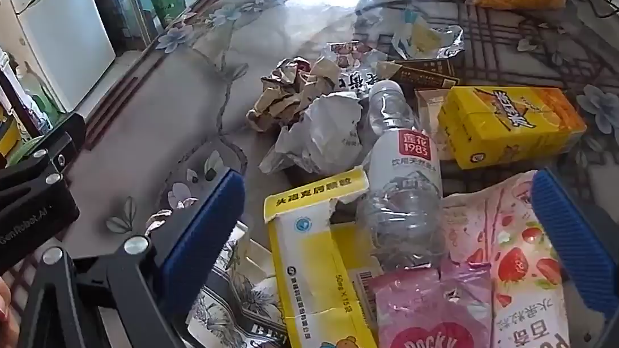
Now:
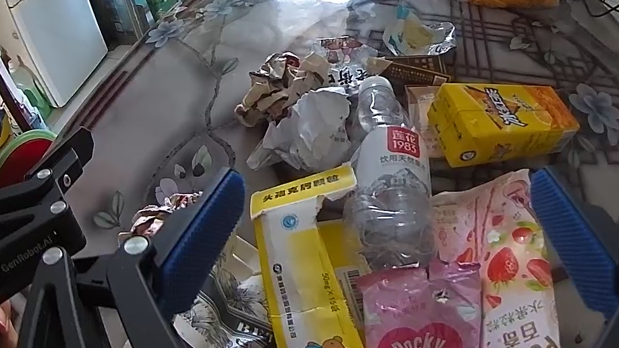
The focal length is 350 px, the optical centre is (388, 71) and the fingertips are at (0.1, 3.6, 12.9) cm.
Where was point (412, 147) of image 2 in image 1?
[422, 150]
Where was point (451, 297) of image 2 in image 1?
[462, 297]
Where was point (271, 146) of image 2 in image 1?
[283, 151]
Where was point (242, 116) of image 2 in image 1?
[254, 121]
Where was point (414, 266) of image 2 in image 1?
[426, 267]
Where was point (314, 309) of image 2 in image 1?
[327, 310]
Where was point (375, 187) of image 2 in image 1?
[387, 189]
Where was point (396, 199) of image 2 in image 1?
[408, 201]
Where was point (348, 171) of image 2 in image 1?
[360, 174]
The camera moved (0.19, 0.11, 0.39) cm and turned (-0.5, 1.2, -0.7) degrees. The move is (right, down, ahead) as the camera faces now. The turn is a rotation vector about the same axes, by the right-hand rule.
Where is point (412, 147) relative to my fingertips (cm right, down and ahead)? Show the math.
Match in image 1: (422, 150)
Lens distortion: small
Corrected for the turn = (422, 150) rotated by (0.5, -1.2, 0.7) degrees = (414, 147)
Parallax in x = 414 - 412 = 2 px, too small to triangulate
Depth ≈ 22.5 cm
Right of the camera ≈ 1.6 cm
Down from the camera ≈ 5.1 cm
Offset = (right, down, depth) - fingertips = (1.6, 5.1, 22.5) - (0.1, 3.6, 12.9) = (1.5, 1.5, 9.6) cm
Between the fingers? no
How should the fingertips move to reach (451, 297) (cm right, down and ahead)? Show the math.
Match in image 1: (462, 297)
Lens distortion: too large to triangulate
Depth ≈ 16.1 cm
Right of the camera ≈ 3.5 cm
Down from the camera ≈ 12.6 cm
Offset = (right, down, depth) - fingertips = (3.5, 12.6, 16.1) - (0.1, 3.6, 12.9) = (3.4, 9.0, 3.2) cm
Between the fingers? no
